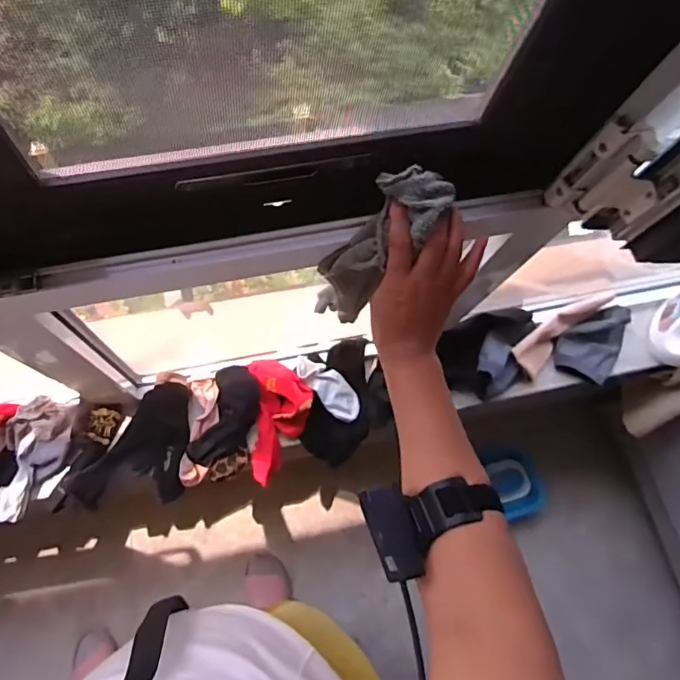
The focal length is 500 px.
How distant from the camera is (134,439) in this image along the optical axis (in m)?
0.897

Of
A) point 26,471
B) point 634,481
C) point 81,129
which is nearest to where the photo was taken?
point 81,129

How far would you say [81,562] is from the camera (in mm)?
1262

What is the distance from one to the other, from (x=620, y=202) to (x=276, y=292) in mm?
689

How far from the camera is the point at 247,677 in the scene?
436 millimetres

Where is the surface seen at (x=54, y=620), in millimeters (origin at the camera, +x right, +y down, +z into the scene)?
(-700, 673, 1228)

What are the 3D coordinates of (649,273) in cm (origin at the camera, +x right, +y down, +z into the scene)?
(62.7, -14.7, 110.7)

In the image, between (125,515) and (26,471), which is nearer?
(26,471)

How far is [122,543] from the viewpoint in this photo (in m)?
1.282

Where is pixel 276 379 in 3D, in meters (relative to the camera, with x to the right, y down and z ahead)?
(-0.122, 0.067, 0.919)

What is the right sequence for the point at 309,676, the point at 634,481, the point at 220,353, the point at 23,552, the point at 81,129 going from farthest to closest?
the point at 634,481 → the point at 23,552 → the point at 220,353 → the point at 81,129 → the point at 309,676

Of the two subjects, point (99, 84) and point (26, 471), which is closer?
point (99, 84)

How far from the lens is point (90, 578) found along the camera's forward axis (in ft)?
4.138

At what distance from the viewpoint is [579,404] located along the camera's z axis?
165.9cm

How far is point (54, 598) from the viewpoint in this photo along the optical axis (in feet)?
4.052

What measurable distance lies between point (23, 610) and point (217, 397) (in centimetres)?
81.8

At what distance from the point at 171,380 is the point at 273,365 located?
0.187 metres

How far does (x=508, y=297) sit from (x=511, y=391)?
225 mm

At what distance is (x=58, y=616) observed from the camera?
1231 millimetres

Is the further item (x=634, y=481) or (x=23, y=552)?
(x=634, y=481)

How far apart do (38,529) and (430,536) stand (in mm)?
1194

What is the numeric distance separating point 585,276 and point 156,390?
35.03 inches

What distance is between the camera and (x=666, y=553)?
1.410 m
